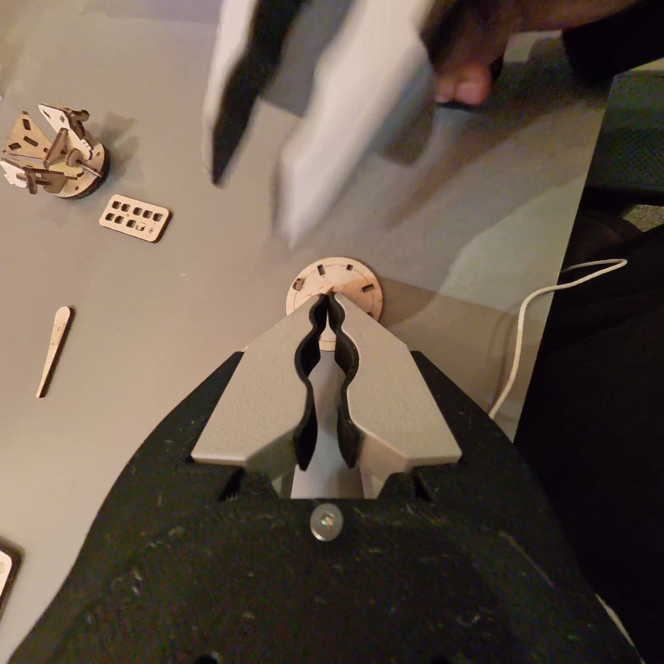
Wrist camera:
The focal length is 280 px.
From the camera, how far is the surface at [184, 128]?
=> 0.205 m
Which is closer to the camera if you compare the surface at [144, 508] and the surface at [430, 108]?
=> the surface at [144, 508]
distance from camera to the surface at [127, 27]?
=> 0.244 m
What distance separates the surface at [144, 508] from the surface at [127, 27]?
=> 0.383 m
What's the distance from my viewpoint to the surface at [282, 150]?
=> 0.183 m
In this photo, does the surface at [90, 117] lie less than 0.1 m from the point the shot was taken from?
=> no
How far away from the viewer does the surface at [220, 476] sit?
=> 0.061 m
